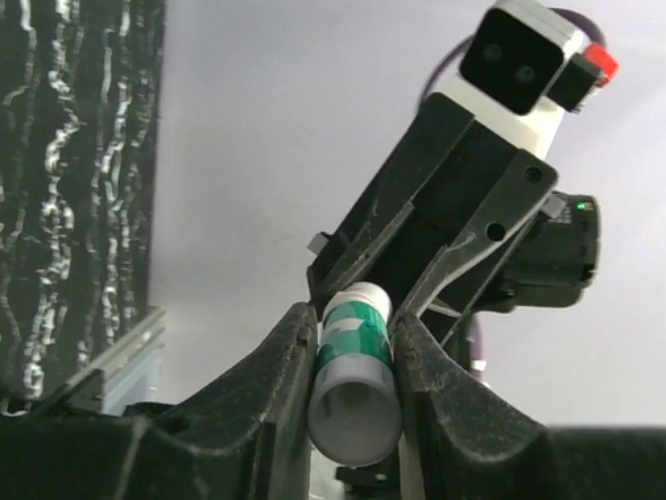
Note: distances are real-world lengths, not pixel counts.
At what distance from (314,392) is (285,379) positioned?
2.4 cm

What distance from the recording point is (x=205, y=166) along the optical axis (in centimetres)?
84.0

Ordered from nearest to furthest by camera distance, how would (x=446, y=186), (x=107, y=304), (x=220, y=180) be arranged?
(x=446, y=186)
(x=107, y=304)
(x=220, y=180)

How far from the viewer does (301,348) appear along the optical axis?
0.11 meters

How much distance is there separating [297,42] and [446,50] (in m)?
0.20

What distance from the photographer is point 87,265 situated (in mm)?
672

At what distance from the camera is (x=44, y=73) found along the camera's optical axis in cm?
53.5

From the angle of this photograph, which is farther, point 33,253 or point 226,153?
point 226,153

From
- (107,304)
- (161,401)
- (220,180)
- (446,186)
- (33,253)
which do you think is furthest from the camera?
(161,401)

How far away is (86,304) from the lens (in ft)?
2.26

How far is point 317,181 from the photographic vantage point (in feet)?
2.70

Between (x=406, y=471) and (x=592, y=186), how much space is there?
730 millimetres

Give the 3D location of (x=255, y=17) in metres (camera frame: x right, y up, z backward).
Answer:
(-0.106, 0.319, -0.784)

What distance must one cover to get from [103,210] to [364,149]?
0.35 metres

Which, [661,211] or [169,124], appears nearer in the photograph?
[661,211]

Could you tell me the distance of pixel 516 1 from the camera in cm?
24.5

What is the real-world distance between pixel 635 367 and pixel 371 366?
819mm

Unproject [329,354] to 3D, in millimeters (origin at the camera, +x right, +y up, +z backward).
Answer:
(-1, -23, -126)

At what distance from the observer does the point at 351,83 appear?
785 millimetres

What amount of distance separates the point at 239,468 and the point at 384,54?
2.533ft

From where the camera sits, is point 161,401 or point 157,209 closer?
point 157,209

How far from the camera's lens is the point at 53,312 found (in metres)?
0.62

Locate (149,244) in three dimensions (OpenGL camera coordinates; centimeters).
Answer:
(-26.4, 0.8, -84.1)
